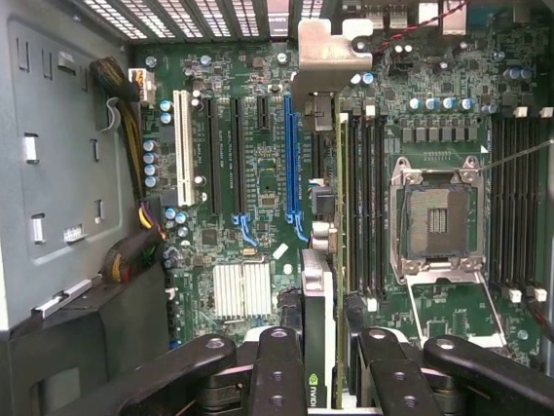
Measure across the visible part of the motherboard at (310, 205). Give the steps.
Actual span ≈ 30.5 cm
Edges: (162, 214), (544, 191)
Apparent span = √((544 − 162)² + (214 − 191)²) = 383 px
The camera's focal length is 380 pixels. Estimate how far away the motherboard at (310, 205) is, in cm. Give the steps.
Depth = focal length × actual span ÷ apparent span = 380 × 30.5 ÷ 383 = 30.3 cm
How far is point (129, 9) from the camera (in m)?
0.22
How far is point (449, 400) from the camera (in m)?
0.09
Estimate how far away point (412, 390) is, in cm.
7.8
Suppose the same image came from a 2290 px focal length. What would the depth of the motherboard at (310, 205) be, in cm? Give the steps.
Depth = focal length × actual span ÷ apparent span = 2290 × 30.5 ÷ 383 = 182.4 cm
